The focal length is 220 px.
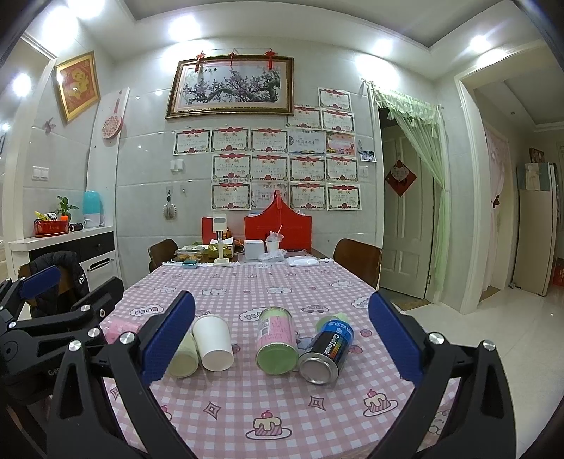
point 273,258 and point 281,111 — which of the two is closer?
point 273,258

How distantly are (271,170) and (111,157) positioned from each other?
50.57 inches

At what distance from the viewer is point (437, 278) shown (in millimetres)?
1774

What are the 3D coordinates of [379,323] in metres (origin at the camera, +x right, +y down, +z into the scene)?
(0.050, 0.046, 0.094)

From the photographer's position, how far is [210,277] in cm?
77.9

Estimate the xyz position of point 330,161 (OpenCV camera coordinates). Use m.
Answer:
(0.363, -0.499, 1.511)

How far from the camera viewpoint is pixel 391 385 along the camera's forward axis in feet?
0.782

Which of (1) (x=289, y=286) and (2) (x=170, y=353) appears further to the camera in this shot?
(1) (x=289, y=286)

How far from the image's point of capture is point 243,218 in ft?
4.831

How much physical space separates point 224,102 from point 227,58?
43.8 centimetres

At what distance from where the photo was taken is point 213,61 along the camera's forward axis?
128.8cm

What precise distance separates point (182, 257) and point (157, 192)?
0.668 m

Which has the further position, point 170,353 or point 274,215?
point 274,215

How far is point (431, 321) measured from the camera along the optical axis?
1.509m

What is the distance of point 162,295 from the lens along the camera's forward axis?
0.574m

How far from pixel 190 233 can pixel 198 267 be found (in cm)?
59.6

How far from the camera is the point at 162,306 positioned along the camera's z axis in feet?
1.660

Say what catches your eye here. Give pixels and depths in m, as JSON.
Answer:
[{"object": "black-and-blue can", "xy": [328, 351], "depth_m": 0.266}, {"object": "green-and-pink can", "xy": [276, 339], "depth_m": 0.300}, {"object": "white paper cup", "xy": [213, 341], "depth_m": 0.303}]
